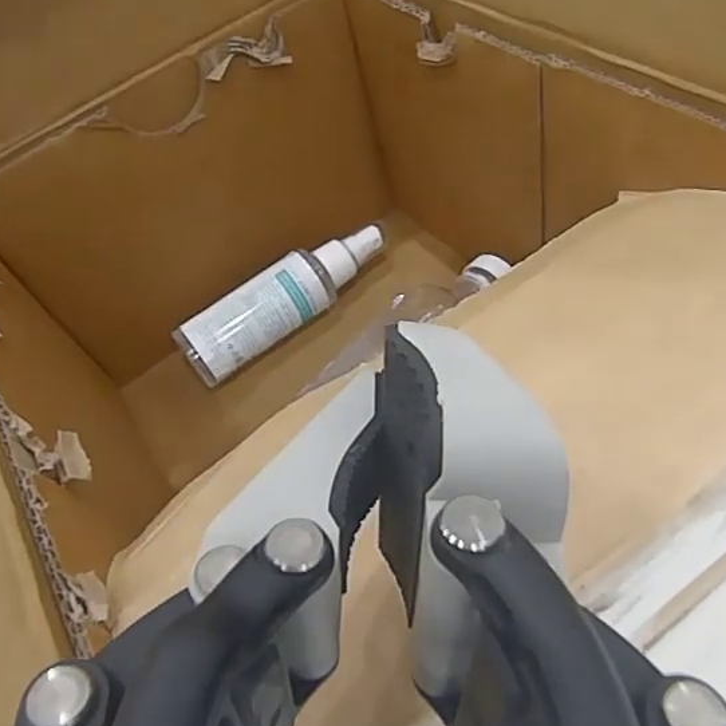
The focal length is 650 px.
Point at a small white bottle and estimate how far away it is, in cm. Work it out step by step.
Position in the image: (287, 295)
Edge pixels: (190, 361), (380, 230)
Span in the image = √((380 − 190)² + (361 − 230)²) = 231 px
Actual span ≈ 13.7 cm
Distance = focal length × actual span / span in the image = 650 × 13.7 / 231 = 38.5 cm
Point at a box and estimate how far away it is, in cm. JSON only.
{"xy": [703, 10], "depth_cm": 20.5}
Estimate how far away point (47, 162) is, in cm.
30.4
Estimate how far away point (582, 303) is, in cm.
19.8
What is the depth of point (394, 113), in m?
0.363
